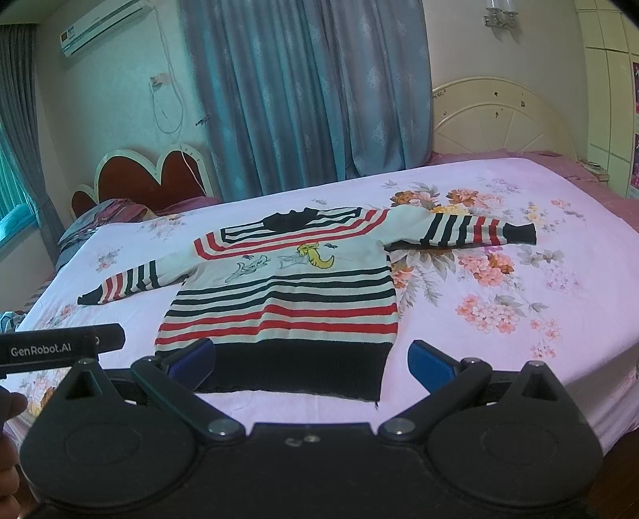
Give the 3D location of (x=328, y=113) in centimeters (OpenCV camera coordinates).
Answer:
(9.3, -98.5, 168.4)

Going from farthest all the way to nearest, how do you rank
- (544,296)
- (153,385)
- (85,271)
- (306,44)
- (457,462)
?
1. (306,44)
2. (85,271)
3. (544,296)
4. (153,385)
5. (457,462)

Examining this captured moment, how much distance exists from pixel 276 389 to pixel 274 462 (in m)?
0.332

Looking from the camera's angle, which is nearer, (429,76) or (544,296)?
(544,296)

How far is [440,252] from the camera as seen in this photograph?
0.546m

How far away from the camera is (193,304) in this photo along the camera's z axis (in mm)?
546

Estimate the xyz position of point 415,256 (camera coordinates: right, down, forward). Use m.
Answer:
(0.196, -0.025, 0.550)

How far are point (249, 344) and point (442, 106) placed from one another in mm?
1984

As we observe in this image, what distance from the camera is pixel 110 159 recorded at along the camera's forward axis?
5.902 ft

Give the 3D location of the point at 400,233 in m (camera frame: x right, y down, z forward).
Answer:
(0.184, -0.077, 0.608)

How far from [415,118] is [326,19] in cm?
86.3

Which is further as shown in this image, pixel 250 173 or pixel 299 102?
pixel 250 173

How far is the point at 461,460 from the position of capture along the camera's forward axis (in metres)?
0.042

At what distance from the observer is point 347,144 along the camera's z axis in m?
1.767

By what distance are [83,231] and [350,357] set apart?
1.896 m

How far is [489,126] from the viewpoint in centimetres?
170.0

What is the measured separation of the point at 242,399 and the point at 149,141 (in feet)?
6.976

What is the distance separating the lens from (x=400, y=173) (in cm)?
93.2

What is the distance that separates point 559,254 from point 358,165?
4.998ft

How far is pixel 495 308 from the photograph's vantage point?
396 mm

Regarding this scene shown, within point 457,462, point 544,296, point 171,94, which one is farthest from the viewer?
point 171,94

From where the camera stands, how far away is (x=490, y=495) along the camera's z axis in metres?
0.032

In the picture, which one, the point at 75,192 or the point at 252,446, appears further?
the point at 75,192
